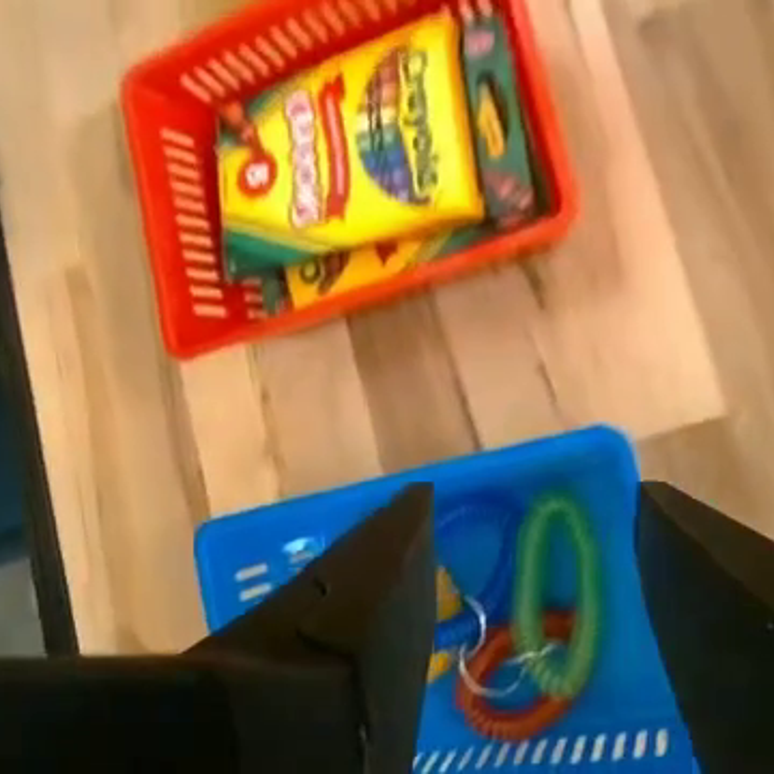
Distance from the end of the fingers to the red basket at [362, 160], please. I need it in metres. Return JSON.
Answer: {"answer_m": 0.171}
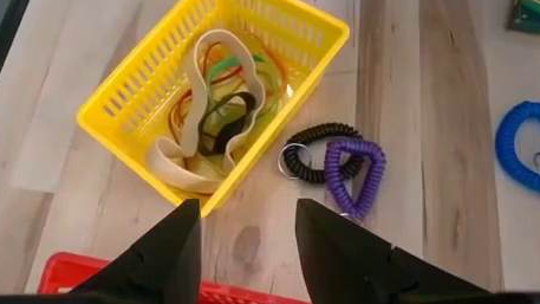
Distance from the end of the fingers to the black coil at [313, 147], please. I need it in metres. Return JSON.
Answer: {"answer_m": 0.174}
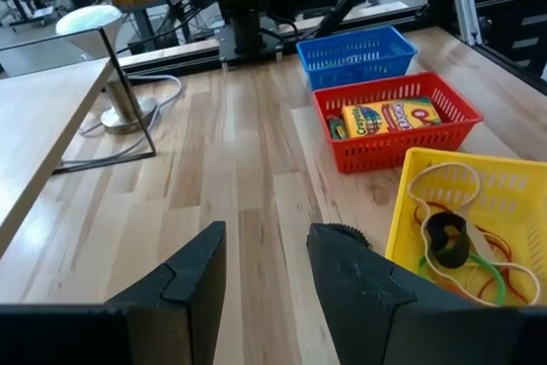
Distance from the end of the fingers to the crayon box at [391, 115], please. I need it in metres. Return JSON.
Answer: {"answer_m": 0.322}
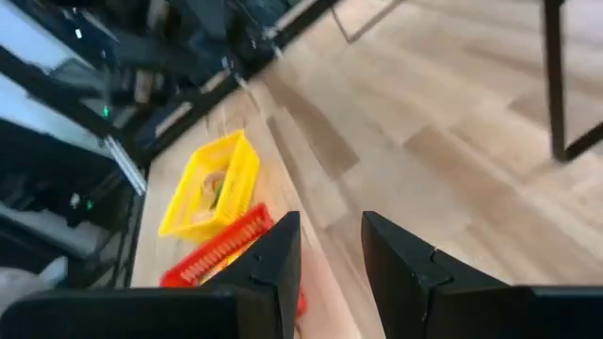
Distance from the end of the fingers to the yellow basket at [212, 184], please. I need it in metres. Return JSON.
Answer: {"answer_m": 0.407}
